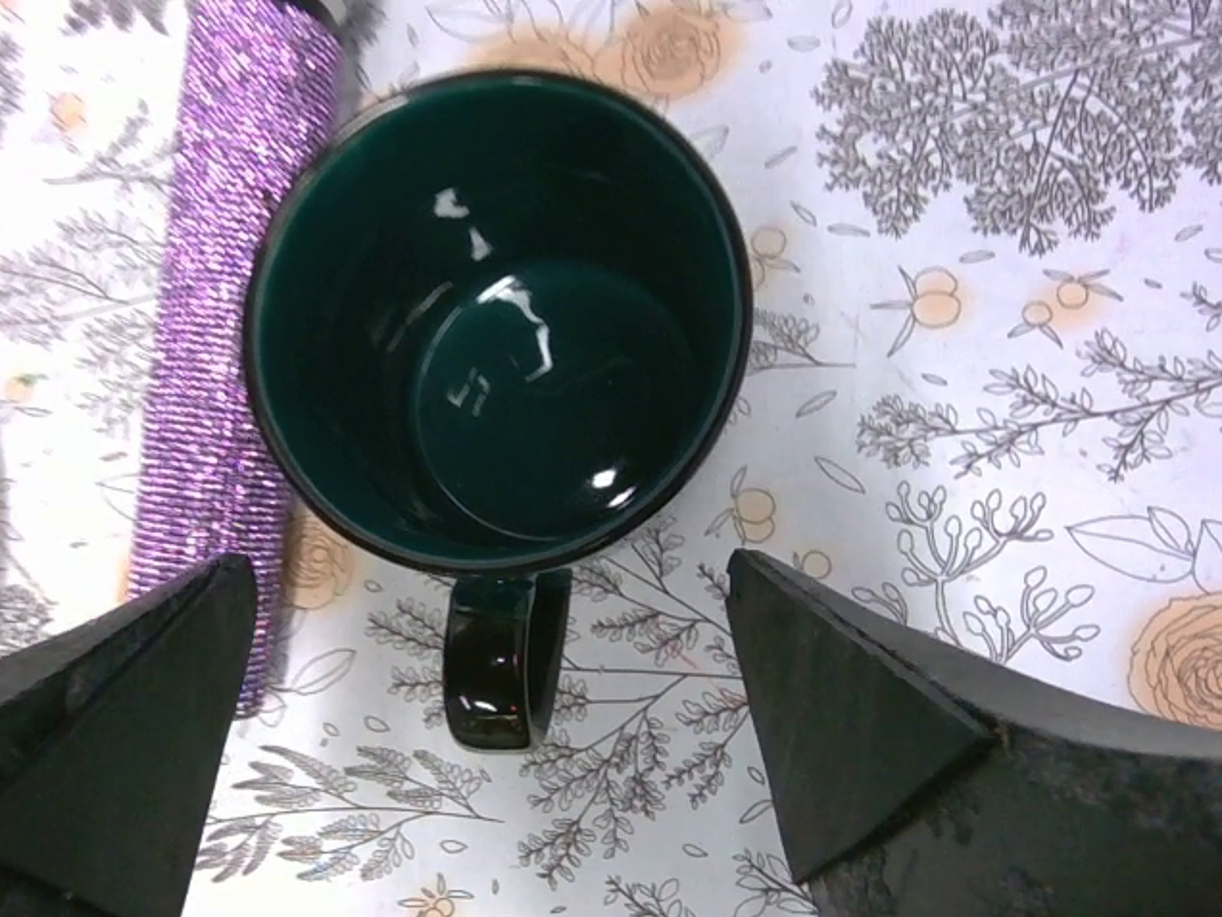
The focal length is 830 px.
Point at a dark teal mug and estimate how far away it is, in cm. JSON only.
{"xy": [500, 325], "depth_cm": 21.9}
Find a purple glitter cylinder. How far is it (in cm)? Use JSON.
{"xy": [262, 52], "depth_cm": 20.8}
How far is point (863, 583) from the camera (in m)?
0.20
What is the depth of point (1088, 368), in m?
0.20
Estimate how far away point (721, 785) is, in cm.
20.2
